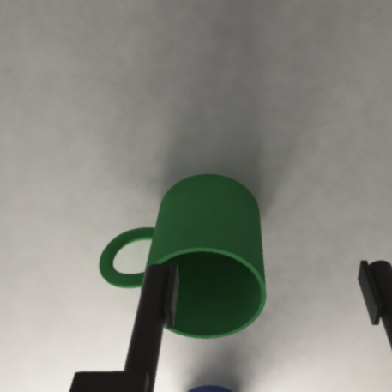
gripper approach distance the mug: 15.7 centimetres
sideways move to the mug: left by 3.6 centimetres
